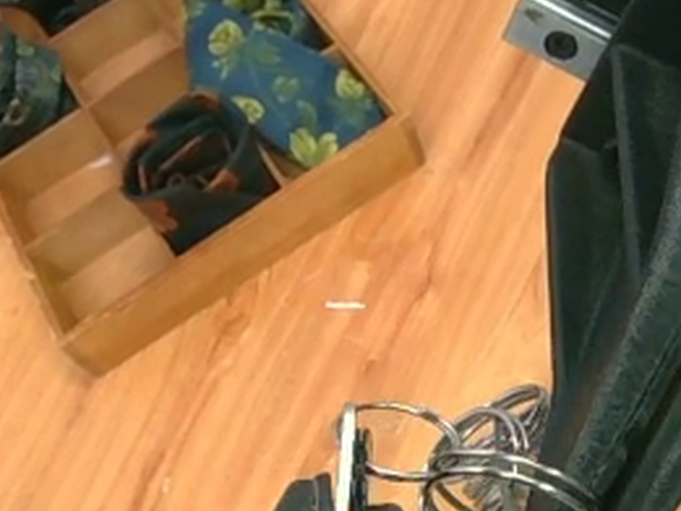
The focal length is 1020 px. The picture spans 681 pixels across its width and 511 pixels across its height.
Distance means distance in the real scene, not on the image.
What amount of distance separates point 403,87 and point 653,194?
59.3cm

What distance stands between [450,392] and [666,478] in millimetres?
470

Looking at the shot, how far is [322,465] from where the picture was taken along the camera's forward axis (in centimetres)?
58.9

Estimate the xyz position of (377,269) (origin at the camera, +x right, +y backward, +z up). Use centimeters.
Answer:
(2.3, -65.2, -1.0)

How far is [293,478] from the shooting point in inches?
23.25

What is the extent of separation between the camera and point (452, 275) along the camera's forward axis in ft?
2.076

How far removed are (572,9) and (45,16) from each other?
692 millimetres

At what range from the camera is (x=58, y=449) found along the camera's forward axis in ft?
2.139

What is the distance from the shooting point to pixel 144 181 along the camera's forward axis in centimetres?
64.5

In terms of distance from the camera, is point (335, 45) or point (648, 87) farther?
point (335, 45)

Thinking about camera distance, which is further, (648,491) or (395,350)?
(395,350)

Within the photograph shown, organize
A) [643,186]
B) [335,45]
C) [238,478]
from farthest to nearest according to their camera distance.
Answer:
[335,45] → [238,478] → [643,186]

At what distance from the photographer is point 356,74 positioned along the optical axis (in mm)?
687

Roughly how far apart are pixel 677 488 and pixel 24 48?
701 mm

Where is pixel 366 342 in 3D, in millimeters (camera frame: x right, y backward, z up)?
(16, -625, -54)

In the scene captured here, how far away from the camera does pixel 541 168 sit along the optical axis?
2.151 ft

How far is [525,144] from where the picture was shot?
66.9cm

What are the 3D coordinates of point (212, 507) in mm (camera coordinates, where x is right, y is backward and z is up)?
(-76, -597, -150)

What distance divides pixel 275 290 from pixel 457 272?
0.121m

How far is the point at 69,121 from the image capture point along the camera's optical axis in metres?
0.742

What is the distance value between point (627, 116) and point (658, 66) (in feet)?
0.040

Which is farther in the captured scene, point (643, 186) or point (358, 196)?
point (358, 196)

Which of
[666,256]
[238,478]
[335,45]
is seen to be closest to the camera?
[666,256]
